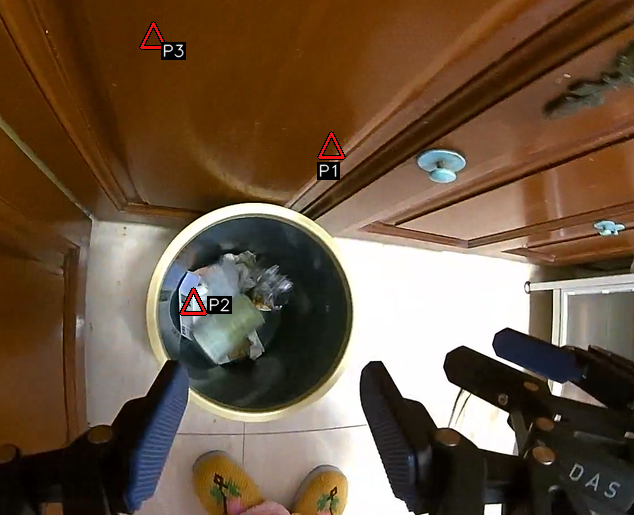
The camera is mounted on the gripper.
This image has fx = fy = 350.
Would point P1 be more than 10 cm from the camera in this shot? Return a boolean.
True
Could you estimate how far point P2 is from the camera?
About 49.8 cm.
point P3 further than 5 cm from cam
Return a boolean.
True
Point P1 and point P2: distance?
Best guess: 35.0 cm.
